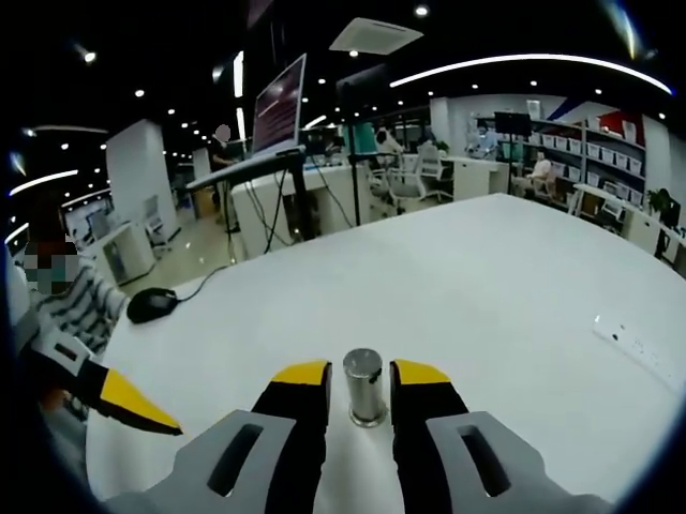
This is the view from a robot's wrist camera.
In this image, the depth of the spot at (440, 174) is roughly 317.2 centimeters.
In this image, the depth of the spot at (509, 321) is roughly 18.6 centimeters.
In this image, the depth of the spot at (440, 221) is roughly 46.0 centimeters.
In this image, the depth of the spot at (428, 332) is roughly 19.5 centimeters.
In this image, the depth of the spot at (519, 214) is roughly 48.5 centimeters.
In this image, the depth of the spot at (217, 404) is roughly 13.3 centimeters.
